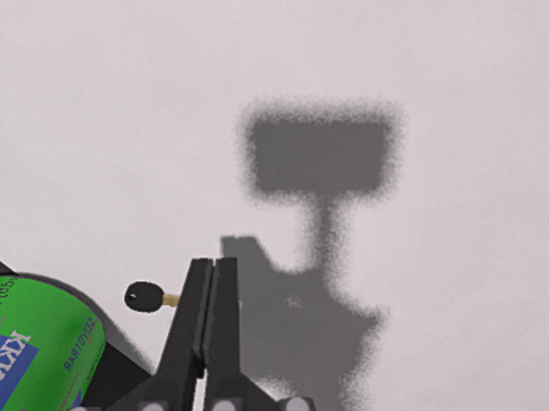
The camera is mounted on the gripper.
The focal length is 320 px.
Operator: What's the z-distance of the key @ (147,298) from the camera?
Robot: Depth: 15.7 centimeters.
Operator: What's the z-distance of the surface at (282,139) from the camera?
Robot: Depth: 12.4 centimeters.
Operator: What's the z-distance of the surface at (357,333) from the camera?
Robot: Depth: 18.7 centimeters.
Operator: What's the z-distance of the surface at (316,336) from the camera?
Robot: Depth: 18.6 centimeters.
